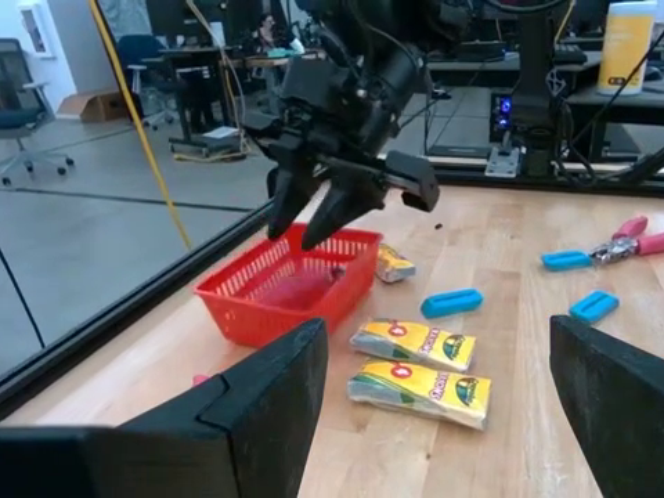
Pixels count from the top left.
**Would the blue eraser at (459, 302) survive a crop that discards the right half of the image?**
no

**To protect a centred gripper from the blue eraser, on which side should a bumper pad go, left or right?**
right

